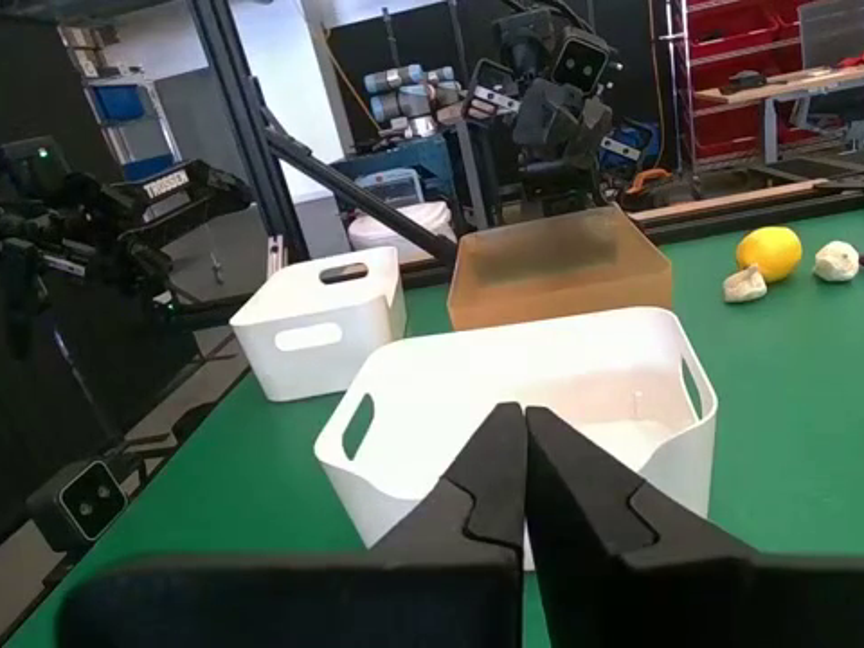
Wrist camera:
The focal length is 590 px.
Input: To move the yellow lemon farther from the middle of the picture, which way would it have to go, right or left?
Output: right
Input: Sorting detections by x ascending, would the yellow lemon come before or after an object sitting exactly at the image centre?
Output: after
